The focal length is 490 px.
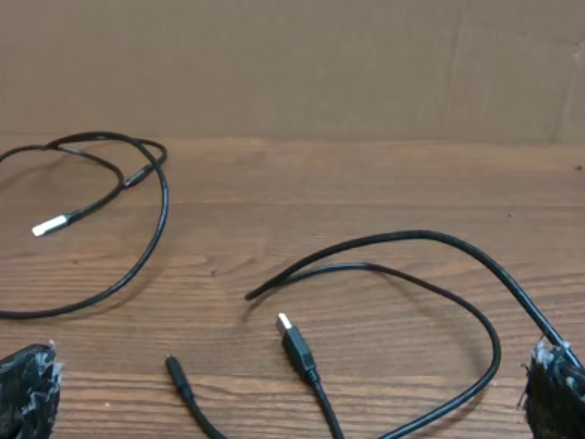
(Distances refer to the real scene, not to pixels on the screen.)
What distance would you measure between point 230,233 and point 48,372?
1.126 feet

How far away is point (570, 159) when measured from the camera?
22.42 inches

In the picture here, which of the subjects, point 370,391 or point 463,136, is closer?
point 370,391

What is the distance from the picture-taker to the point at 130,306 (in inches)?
14.09

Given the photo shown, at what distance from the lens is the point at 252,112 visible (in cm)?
60.9

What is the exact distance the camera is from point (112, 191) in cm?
49.2

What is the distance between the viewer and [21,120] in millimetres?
626

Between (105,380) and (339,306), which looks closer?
(105,380)

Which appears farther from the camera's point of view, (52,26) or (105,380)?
(52,26)

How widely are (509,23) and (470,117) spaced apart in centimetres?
11.6

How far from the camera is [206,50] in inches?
22.47

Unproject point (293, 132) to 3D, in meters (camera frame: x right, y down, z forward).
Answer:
(0.001, -0.112, 0.620)

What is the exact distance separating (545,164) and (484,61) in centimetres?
14.1

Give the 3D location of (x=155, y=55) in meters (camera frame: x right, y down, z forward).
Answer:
(-0.164, -0.196, 0.577)

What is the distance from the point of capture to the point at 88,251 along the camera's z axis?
0.41m

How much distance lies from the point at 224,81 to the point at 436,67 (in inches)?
10.10

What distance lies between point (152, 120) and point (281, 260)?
1.040ft

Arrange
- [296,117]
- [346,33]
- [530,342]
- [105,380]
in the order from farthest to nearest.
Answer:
[296,117]
[346,33]
[530,342]
[105,380]

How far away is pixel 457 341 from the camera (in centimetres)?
32.7

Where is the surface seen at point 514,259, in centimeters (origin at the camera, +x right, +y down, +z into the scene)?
(18.6, 3.3, 40.4)

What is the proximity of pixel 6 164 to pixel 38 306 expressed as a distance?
0.899 feet

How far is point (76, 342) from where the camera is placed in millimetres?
328

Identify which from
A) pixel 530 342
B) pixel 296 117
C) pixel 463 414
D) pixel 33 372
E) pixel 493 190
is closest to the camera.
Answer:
pixel 33 372
